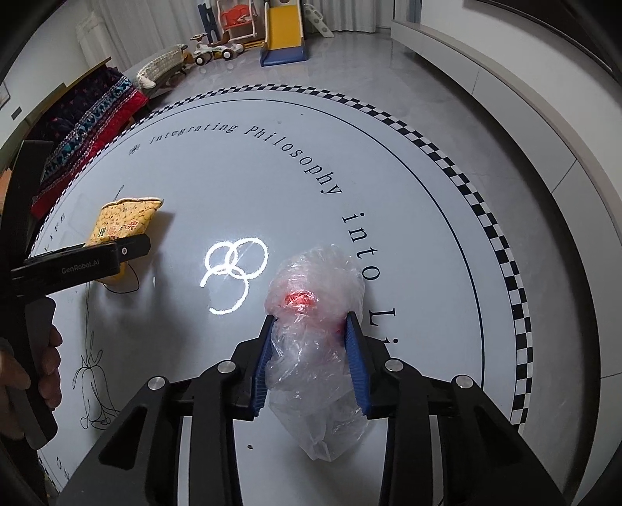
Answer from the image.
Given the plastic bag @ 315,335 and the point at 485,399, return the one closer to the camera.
point at 485,399
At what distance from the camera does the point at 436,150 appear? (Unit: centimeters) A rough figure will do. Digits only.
20
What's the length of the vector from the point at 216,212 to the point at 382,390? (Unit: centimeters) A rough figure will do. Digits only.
18
